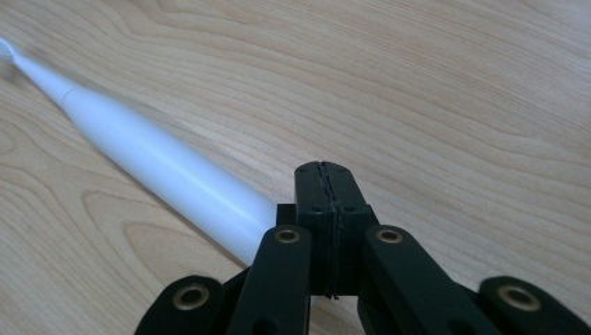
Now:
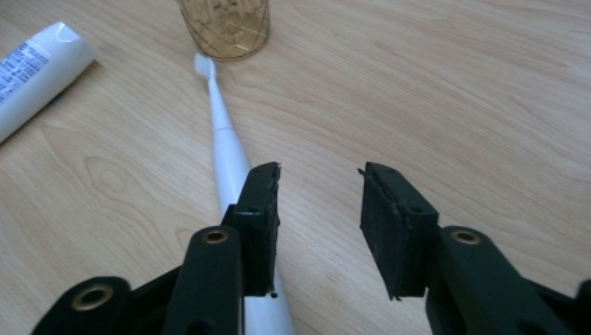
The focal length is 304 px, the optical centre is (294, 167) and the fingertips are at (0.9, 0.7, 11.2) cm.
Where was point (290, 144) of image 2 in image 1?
[233, 74]
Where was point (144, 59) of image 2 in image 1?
out of view
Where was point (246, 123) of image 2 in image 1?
[175, 55]
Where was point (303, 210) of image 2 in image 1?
[250, 151]
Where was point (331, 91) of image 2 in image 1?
[283, 8]
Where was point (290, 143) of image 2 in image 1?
[232, 72]
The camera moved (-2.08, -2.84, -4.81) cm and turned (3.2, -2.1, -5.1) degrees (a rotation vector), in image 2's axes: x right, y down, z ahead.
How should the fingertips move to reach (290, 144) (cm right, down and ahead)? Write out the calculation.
In image 1: (233, 74)
Lens distortion: small
Without the rotation = (233, 74) rotated by (-3.2, 2.1, 5.1) degrees = (253, 88)
Disparity in y = 88 - 144 = -56 px
Pixels from centre = 88 - 167 = -79 px
Depth = (focal length · move down - pixels from centre · move ahead) / disparity = (304 · (-2.84) - (-79) · (-4.81)) / (-56) = (-863.36 - 379.99) / (-56) = -1243.35 / (-56) = 22.2 cm
Right of the camera = (x - centre x) · depth / focal length = (290 - 294) · 22.2 / 304 = -0.3 cm
Down from the camera = (y - centre y) · depth / focal length = (144 - 167) · 22.2 / 304 = -1.7 cm
From the fingertips = (right, down, depth) - fingertips = (-0.3, -1.7, 22.2) - (0.9, 0.7, 11.2) = (-1.2, -2.4, 11.0) cm
Is that point where the fingertips would close? no
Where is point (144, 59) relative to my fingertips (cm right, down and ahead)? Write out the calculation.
In image 1: out of view, so can't triangulate
Depth ≈ 27.3 cm
Right of the camera ≈ -13.7 cm
Down from the camera ≈ -9.8 cm
From the fingertips = (right, down, depth) - fingertips = (-13.7, -9.8, 27.3) - (0.9, 0.7, 11.2) = (-14.6, -10.5, 16.1) cm
Is that point where the fingertips would close? no
